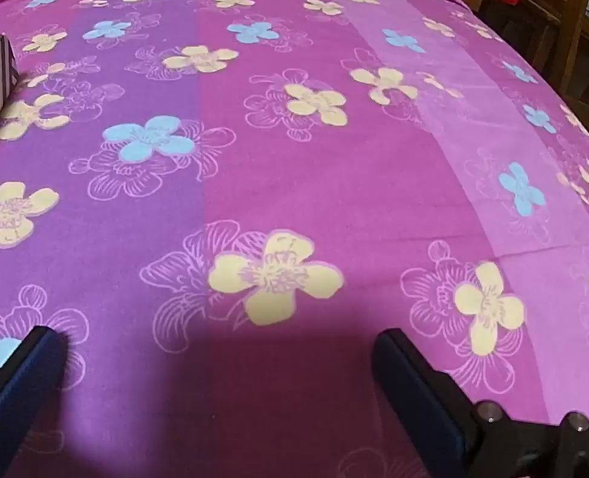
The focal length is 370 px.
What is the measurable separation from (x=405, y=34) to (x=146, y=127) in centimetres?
24.7

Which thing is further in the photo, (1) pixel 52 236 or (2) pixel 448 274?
(2) pixel 448 274

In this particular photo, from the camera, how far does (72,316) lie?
4.18 inches

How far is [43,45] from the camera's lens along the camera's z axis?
20.4cm

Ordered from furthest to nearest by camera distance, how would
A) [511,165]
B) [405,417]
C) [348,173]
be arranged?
[511,165]
[348,173]
[405,417]

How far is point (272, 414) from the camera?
10.3 cm

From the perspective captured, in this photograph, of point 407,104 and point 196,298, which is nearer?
point 196,298

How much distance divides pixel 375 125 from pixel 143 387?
0.17m

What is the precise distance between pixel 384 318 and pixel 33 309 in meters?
0.12

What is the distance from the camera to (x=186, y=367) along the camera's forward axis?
106mm

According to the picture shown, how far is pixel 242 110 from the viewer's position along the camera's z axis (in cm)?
18.1

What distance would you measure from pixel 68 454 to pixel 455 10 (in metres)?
0.55

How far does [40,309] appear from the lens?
105mm

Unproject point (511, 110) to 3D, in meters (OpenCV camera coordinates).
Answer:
(0.177, -0.096, 0.245)

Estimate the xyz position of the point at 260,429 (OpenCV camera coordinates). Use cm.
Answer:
(-0.8, 5.7, 10.0)

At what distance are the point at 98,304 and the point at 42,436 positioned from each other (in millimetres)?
50

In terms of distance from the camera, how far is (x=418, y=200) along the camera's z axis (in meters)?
0.17

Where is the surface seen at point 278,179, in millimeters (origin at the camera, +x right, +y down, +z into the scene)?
(-6, -25, 157)

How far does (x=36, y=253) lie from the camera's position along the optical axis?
116mm

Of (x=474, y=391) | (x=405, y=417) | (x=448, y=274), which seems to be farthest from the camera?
(x=448, y=274)

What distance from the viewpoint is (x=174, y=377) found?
103mm

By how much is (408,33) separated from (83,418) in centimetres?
35.5
